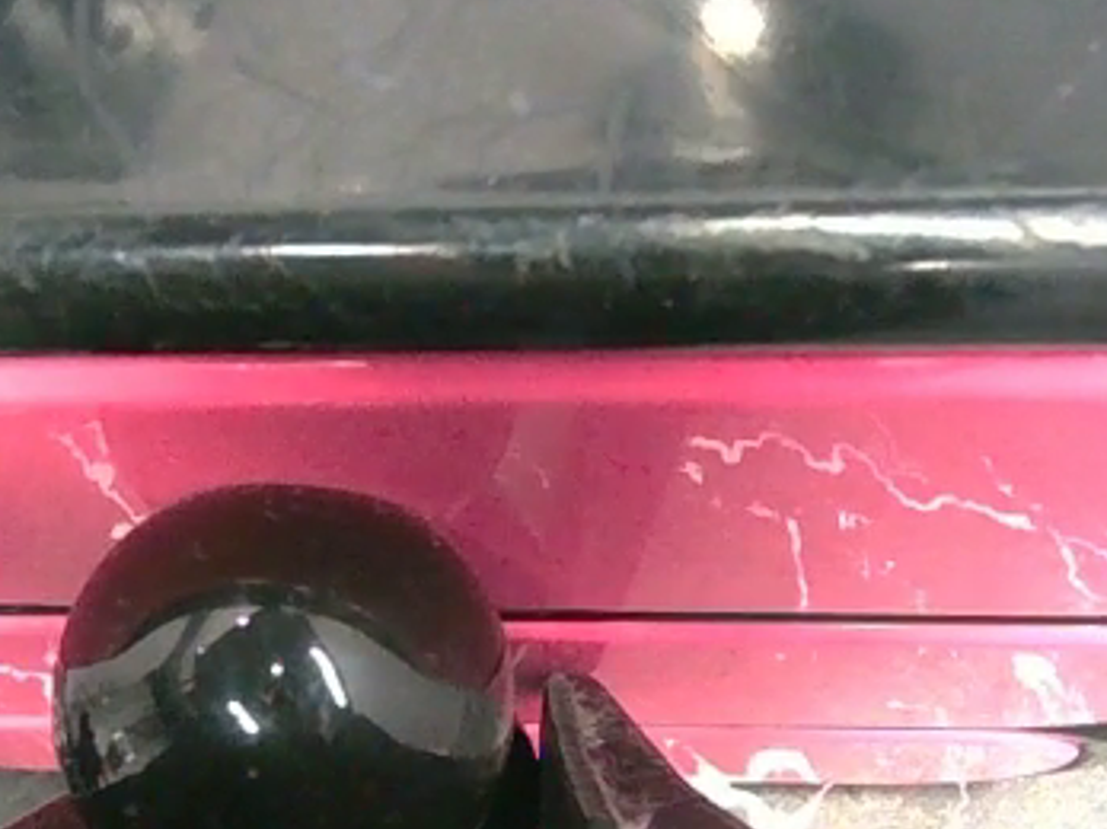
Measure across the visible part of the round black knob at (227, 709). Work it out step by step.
Physical size ≈ 3.2 cm
Endpoints: (55, 709), (508, 709)
Apparent size = 508 - 55 = 453 px
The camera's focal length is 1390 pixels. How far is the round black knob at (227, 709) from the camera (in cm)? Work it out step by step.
Depth = focal length · physical size / apparent size = 1390 · 3.2 / 453 = 9.8 cm
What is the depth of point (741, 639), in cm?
14.1
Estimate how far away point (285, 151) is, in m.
0.086
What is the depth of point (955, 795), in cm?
23.4
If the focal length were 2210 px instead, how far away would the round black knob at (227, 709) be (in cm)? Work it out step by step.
Depth = focal length · physical size / apparent size = 2210 · 3.2 / 453 = 15.6 cm
